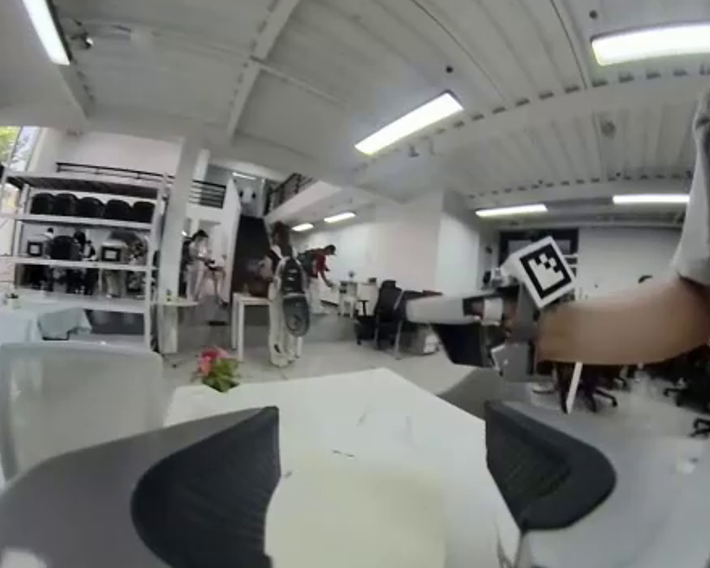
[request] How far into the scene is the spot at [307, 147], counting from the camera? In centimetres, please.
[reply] 332.6 cm
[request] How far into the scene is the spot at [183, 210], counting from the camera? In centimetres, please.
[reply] 274.6 cm
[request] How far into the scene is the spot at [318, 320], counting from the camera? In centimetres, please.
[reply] 433.1 cm
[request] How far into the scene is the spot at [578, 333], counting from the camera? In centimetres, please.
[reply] 20.8 cm
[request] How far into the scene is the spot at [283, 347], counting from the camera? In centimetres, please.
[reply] 285.0 cm
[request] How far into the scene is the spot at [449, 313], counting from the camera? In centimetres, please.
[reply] 24.3 cm
